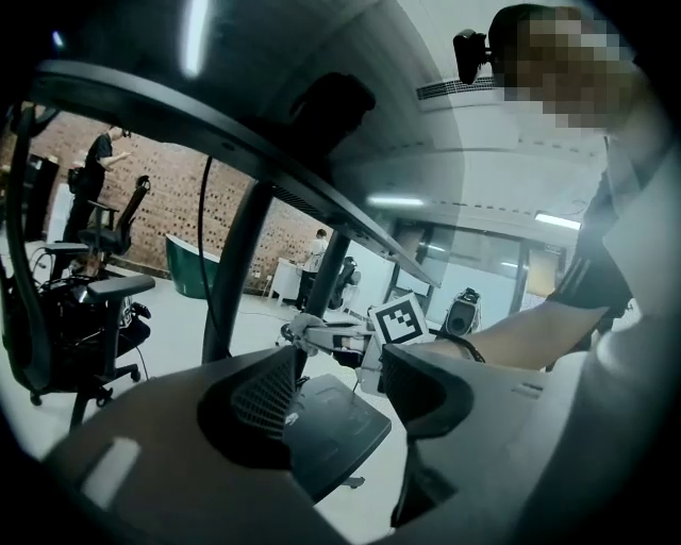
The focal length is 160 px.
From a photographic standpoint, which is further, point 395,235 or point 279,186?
point 395,235

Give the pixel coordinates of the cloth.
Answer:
(302, 328)

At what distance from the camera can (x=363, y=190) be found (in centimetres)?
17.3

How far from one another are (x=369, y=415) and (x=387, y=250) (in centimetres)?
40.7

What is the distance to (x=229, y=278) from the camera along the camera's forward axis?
217mm

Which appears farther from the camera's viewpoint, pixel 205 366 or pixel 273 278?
pixel 273 278

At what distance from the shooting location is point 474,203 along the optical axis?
2.493 m

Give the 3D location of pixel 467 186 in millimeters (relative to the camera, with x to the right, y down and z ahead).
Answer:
(2167, -1404, 2167)

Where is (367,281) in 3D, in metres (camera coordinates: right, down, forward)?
(0.606, 0.298, 3.646)

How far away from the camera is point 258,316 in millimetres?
2027

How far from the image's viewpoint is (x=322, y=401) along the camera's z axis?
0.333 metres

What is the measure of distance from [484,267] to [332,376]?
3.644 m

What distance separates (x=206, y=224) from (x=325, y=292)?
2697 millimetres

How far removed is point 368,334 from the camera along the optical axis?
8.49 inches

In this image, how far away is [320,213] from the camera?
0.638 ft

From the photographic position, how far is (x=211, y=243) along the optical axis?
211.8cm

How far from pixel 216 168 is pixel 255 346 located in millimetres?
2581

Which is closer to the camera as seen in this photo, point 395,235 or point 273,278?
point 395,235
